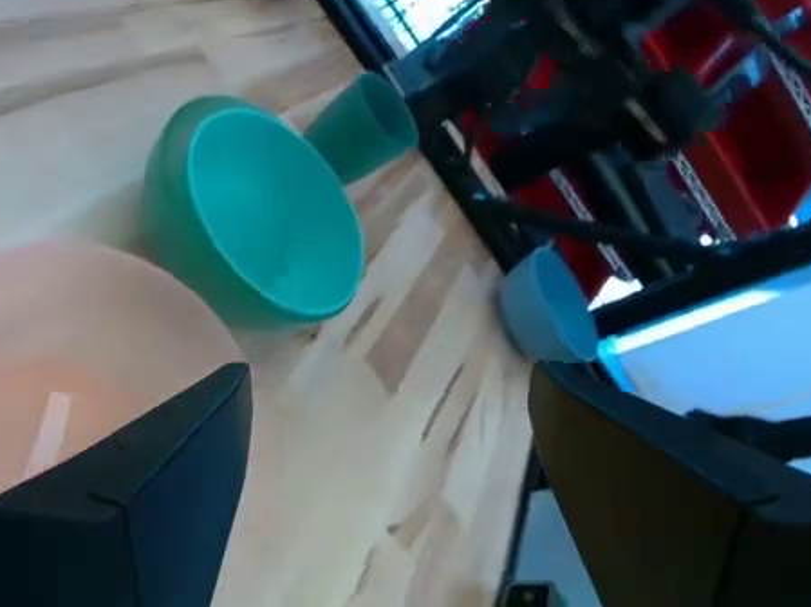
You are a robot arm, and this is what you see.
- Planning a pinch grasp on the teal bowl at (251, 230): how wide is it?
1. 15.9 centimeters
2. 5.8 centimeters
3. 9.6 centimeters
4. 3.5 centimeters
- 1.
